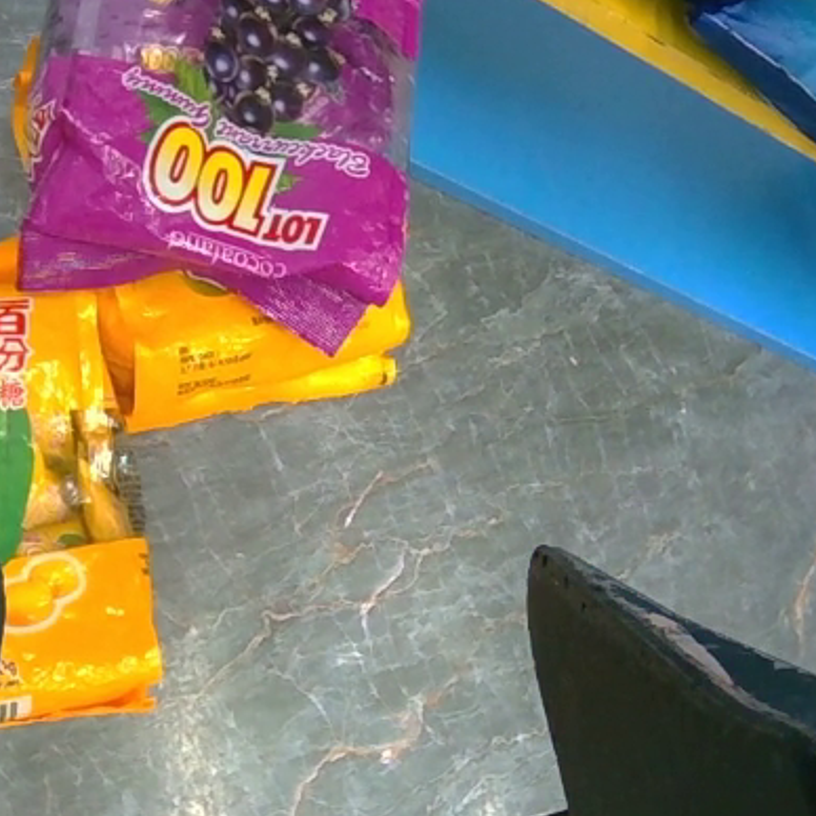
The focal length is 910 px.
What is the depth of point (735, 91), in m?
0.37
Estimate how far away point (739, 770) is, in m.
0.08
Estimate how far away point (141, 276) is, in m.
0.33
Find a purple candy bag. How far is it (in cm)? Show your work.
Pixel: (223, 76)
Edges: (31, 126), (405, 155)
Size in pixels = √((405 - 31)² + (155 - 126)²) = 375 px
Real size ≈ 12.8 cm
Distance from the camera = focal length · real size / size in pixels = 910 · 12.8 / 375 = 31.1 cm
